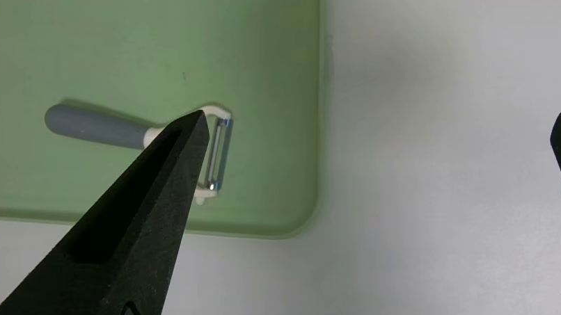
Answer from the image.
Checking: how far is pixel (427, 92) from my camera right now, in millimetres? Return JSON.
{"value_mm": 287}
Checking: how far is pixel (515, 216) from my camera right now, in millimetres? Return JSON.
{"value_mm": 272}
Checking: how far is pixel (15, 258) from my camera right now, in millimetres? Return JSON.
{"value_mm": 403}
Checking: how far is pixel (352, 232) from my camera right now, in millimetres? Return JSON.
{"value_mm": 308}
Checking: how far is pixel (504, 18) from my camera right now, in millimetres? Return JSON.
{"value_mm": 270}
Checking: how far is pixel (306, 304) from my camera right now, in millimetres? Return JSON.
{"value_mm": 322}
